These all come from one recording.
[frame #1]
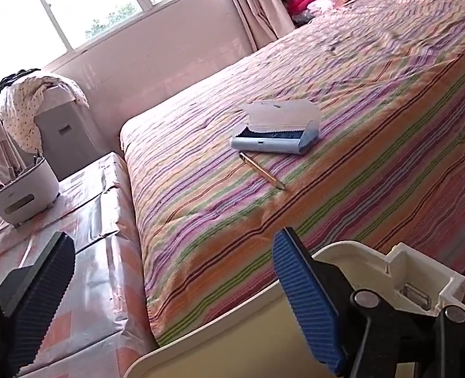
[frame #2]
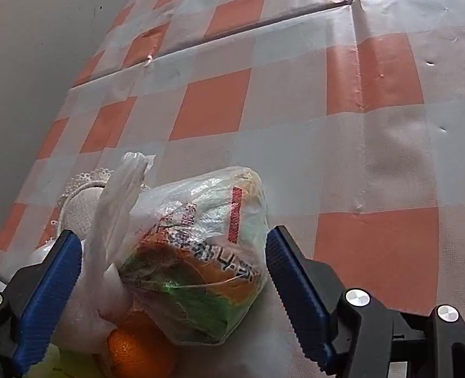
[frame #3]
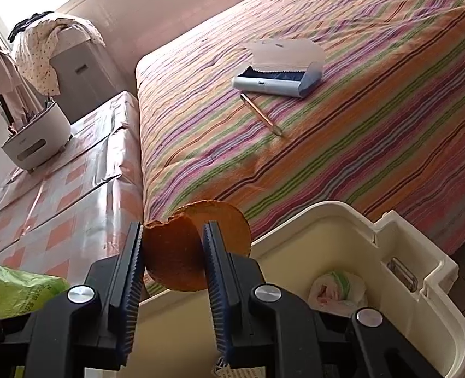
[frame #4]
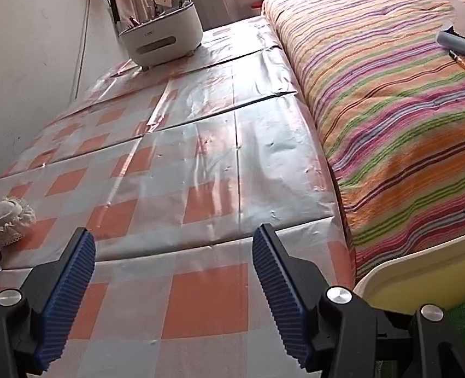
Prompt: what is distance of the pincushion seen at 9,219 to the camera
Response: 0.329 m

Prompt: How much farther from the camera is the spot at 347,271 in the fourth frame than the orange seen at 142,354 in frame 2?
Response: 0.087 m

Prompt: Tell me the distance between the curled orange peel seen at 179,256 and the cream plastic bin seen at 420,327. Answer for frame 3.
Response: 0.171 m

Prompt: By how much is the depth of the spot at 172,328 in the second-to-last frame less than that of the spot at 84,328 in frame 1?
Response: 0.060 m

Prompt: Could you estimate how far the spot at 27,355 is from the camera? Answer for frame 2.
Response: 0.063 m

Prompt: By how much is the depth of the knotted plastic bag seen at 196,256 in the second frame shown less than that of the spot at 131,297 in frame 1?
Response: 0.245 m

